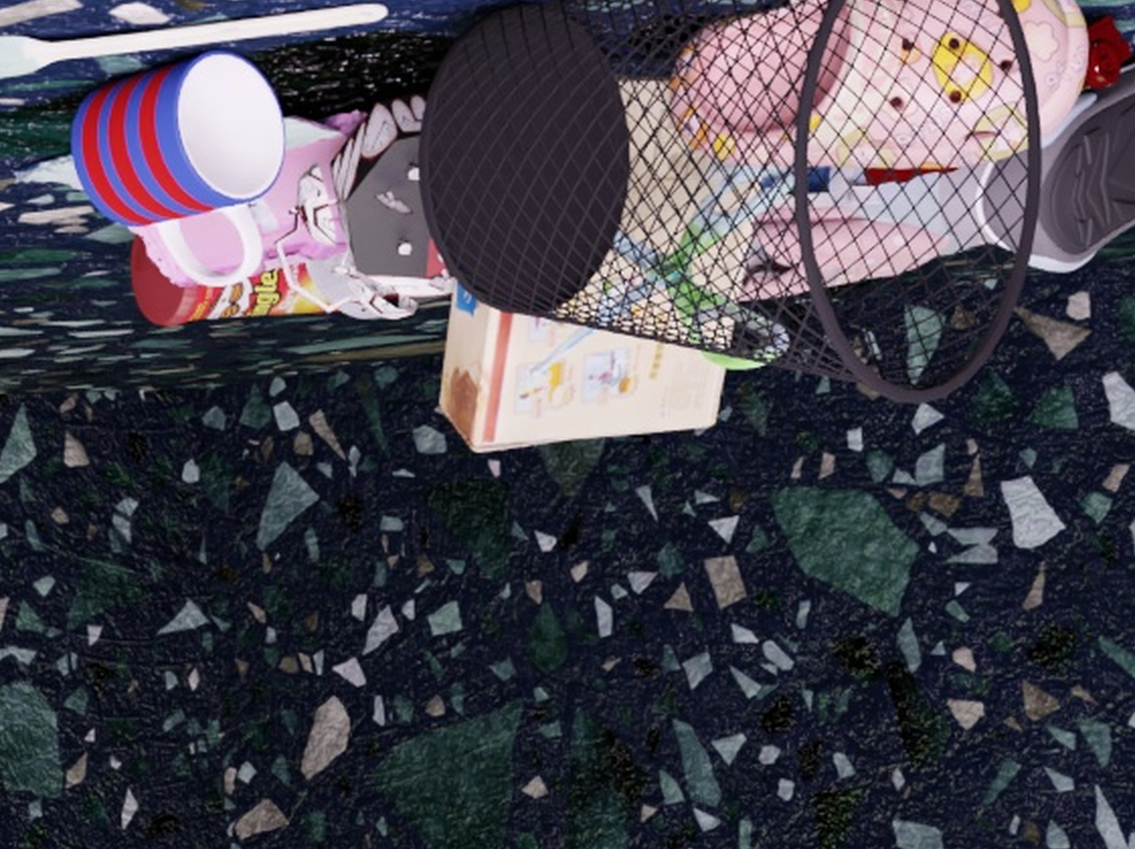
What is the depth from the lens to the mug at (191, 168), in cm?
91.5
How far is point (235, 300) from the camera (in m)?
1.374
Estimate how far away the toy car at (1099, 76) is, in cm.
96.2
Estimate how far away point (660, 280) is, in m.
0.878
